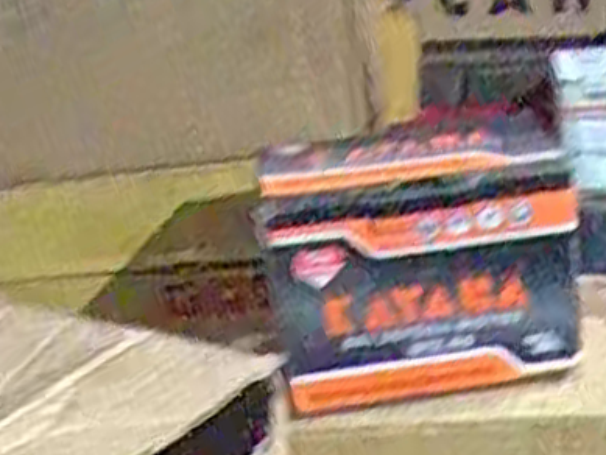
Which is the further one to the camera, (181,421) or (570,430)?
(570,430)

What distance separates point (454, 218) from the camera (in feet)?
1.435

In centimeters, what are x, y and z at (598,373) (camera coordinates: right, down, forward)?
(12.0, 5.9, 46.6)

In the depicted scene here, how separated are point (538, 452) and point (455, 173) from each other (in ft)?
0.410

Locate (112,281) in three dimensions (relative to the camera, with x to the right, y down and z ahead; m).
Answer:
(-0.091, 0.026, 0.558)

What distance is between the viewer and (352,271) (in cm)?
44.1

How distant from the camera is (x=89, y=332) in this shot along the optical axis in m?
0.429

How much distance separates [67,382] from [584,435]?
211mm

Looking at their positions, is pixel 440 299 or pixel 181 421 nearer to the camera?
pixel 181 421

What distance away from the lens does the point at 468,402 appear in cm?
46.7

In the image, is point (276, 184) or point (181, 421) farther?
point (276, 184)

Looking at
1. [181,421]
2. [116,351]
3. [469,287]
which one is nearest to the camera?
[181,421]

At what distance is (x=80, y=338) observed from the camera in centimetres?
42.5

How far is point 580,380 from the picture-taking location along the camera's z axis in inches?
18.43

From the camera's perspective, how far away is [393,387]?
1.522 ft

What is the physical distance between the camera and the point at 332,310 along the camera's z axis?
17.62 inches

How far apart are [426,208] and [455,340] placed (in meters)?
0.061

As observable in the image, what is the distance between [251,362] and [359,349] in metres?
0.066

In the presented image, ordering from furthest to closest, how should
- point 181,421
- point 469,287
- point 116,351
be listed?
point 469,287, point 116,351, point 181,421

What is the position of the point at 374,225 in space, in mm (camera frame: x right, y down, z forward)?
(27, -1, 435)

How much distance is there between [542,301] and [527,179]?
0.055 meters

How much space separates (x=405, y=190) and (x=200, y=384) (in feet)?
0.350

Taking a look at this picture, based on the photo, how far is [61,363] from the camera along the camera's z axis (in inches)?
16.35
